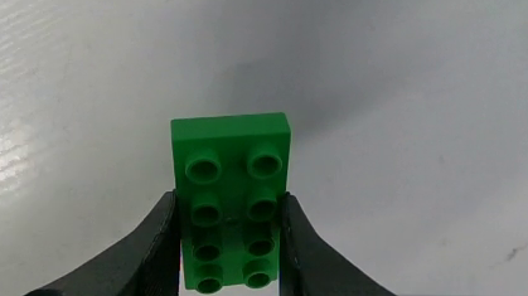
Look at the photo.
Input: Let's figure out how wide the green-on-yellow-green lego at <231, 159> is.
[A] 2in [B] 1in [C] 4in
Output: B
Input: What's the z-distance of the green-on-yellow-green lego at <231, 159> from the camera?
[A] 3in [B] 7in [C] 4in [D] 5in
Output: D
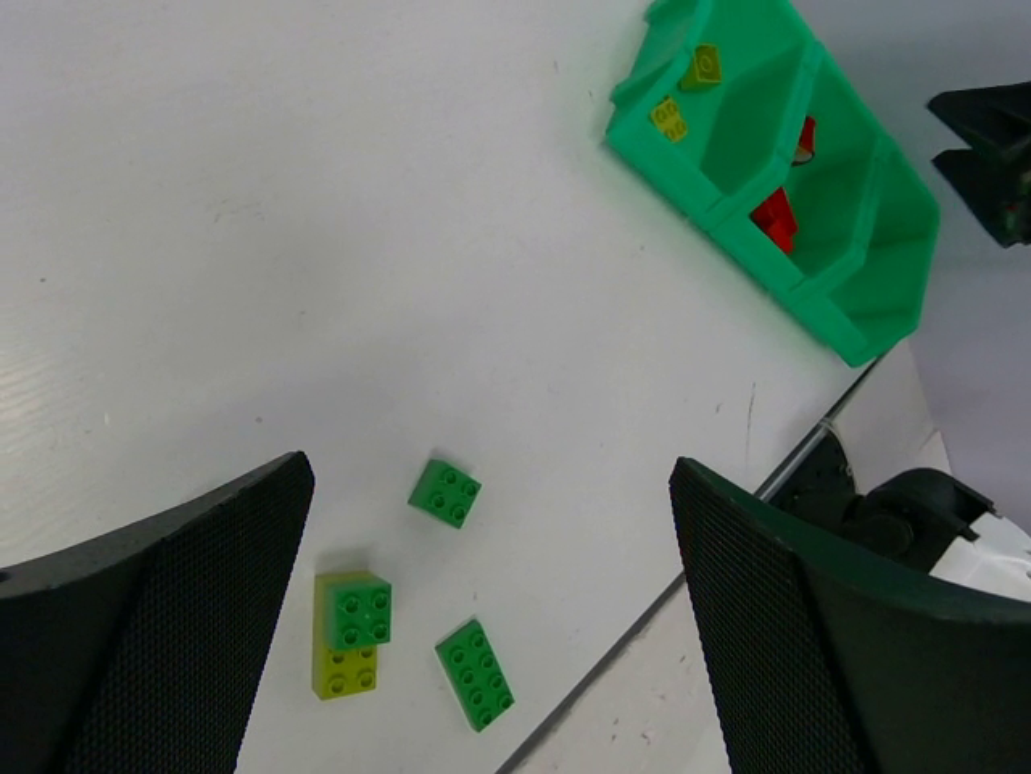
Input: What's the z-distance of the long dark green lego at <467, 653> from the camera?
[A] 8in [B] 29in [C] 16in [D] 55in
Output: C
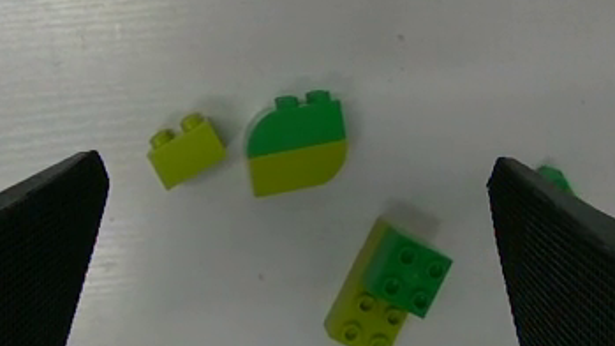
Input: What's the z-distance of the yellow-green lego at <180, 157> from the camera?
[A] 73in [B] 22in [C] 12in [D] 40in
Output: C
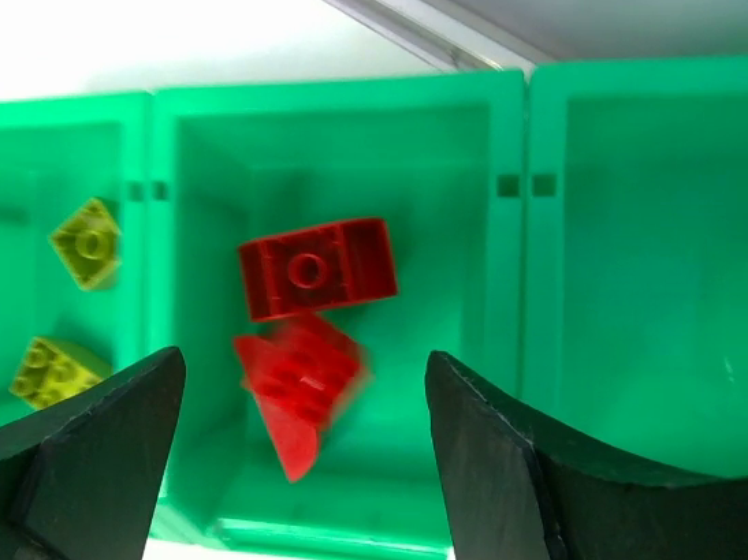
Input: What's the z-distance of the red lego at <332, 265> from the camera?
[A] 2in [B] 4in [C] 8in
Output: C
